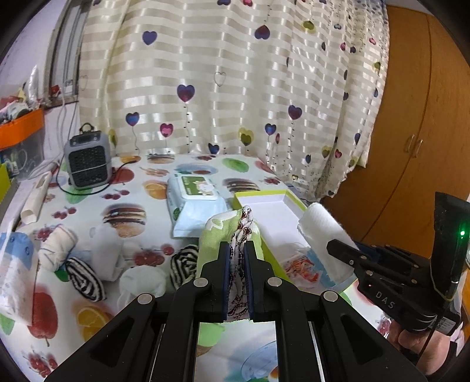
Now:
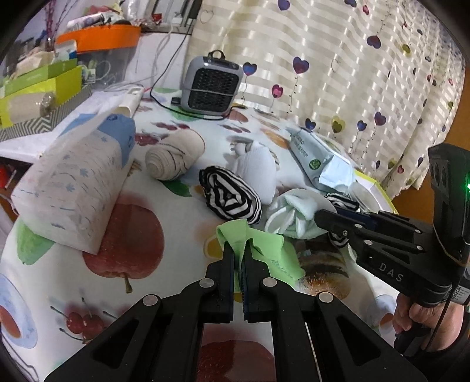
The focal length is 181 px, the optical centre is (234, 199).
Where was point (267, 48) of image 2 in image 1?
[146, 91]
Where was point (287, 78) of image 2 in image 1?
[174, 111]
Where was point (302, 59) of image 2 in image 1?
[185, 85]
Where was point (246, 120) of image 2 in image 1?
[132, 177]
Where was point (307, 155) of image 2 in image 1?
[172, 205]
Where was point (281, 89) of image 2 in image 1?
[170, 125]
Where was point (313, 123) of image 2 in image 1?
[216, 146]
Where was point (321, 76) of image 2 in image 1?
[208, 95]
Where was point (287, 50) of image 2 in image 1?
[166, 84]
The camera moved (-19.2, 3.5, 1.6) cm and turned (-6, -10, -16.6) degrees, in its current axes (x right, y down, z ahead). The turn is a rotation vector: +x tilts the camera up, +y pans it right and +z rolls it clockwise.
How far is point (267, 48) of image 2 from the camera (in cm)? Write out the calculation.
In image 1: (146, 91)
Lens distortion: too large to triangulate
Estimated depth ≈ 41.2 cm
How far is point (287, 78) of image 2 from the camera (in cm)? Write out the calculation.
In image 1: (174, 111)
Lens distortion: too large to triangulate
Estimated depth ≈ 50.2 cm
